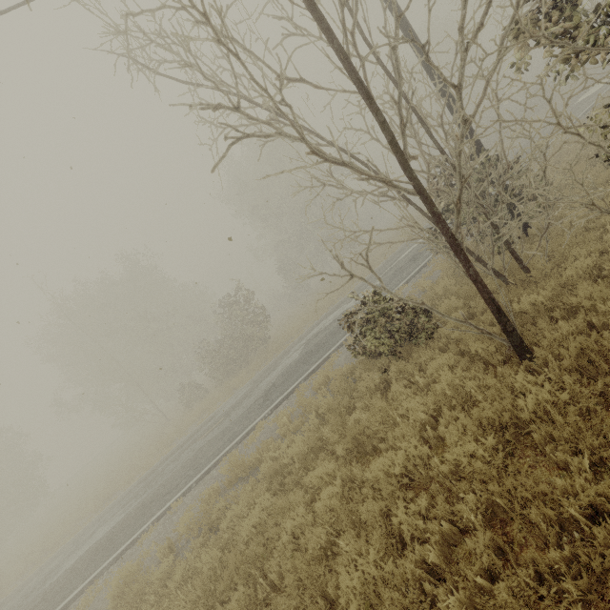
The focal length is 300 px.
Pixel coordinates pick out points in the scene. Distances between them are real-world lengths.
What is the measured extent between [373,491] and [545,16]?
750cm

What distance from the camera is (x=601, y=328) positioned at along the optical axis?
15.4ft

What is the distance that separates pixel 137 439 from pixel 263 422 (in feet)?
85.1

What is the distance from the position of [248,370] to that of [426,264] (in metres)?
13.9

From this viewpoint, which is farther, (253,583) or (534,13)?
(253,583)

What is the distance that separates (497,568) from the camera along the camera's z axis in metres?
3.04

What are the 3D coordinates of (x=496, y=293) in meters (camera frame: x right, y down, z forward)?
(4.89, -0.30, 7.80)

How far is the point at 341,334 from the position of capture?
43.3ft

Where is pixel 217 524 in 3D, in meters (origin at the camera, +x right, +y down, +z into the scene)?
(-2.07, 5.21, 7.23)

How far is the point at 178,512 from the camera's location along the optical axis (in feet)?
30.9

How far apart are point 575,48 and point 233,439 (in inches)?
481

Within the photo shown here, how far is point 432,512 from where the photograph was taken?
383 centimetres

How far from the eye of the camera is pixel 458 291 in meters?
8.47

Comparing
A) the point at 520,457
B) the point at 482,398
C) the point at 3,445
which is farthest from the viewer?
the point at 3,445

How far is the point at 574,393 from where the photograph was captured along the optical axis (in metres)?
3.96

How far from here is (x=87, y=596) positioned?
870cm

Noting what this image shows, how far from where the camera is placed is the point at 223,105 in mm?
4449

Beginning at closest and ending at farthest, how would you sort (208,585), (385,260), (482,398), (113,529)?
1. (482,398)
2. (208,585)
3. (113,529)
4. (385,260)

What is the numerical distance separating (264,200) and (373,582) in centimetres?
3195

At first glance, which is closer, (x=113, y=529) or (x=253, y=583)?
(x=253, y=583)

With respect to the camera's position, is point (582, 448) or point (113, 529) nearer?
point (582, 448)
